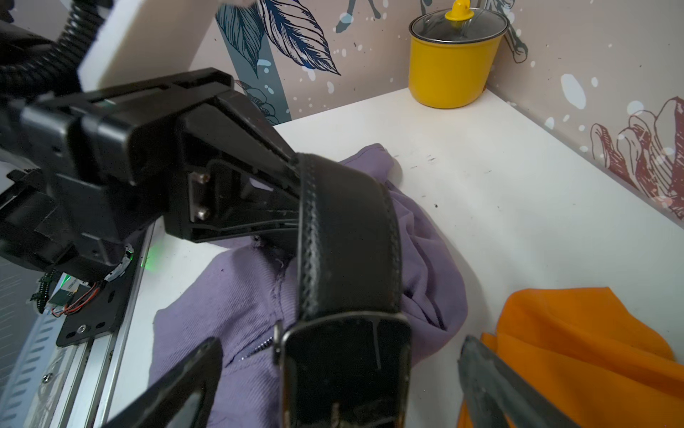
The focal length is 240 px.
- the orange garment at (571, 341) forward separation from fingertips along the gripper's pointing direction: 3.6 inches.
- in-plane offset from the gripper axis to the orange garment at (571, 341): Right: 8.5 inches; down: 4.5 inches.
